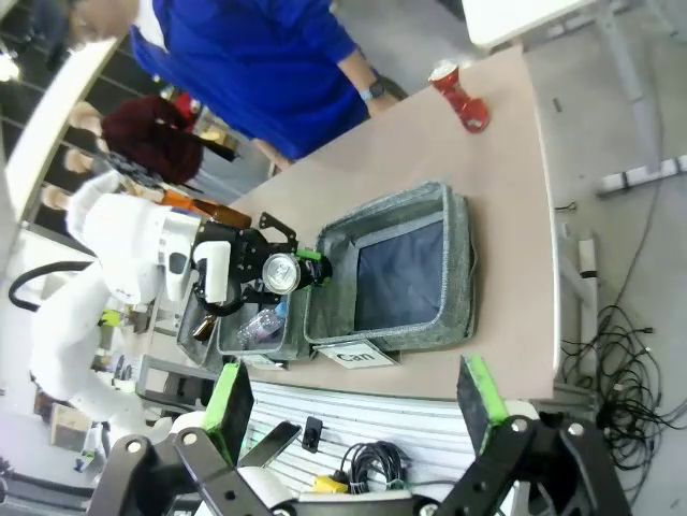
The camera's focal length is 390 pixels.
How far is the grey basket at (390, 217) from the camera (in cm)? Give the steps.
Actual size ≈ 23.5 cm
Edge pixels: (389, 197), (389, 350)
Apparent size = 350 - 197 = 153 px
Depth = focal length × actual size / apparent size = 390 × 23.5 / 153 = 59.9 cm
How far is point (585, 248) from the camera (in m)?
1.17
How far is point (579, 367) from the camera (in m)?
1.04
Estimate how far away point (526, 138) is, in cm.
52.6
